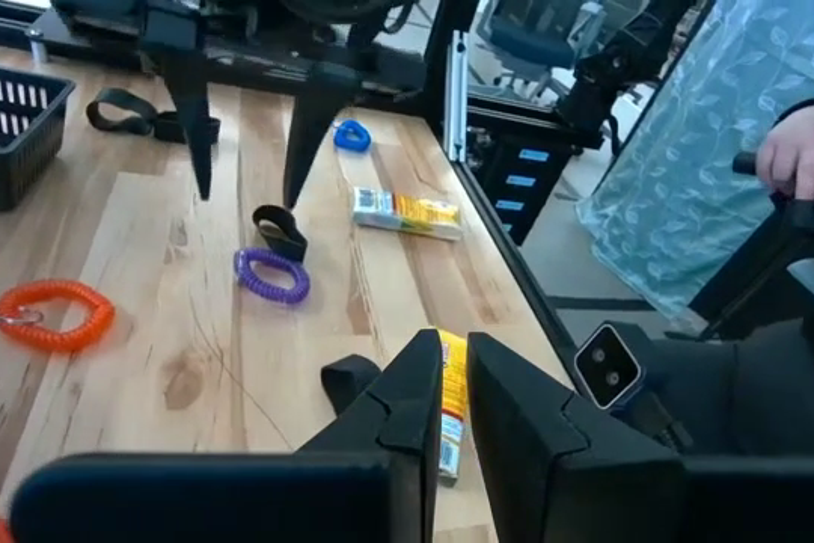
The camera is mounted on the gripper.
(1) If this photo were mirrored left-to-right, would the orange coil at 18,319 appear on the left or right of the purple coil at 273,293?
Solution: Right
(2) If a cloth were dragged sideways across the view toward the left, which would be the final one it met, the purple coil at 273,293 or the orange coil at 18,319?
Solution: The orange coil
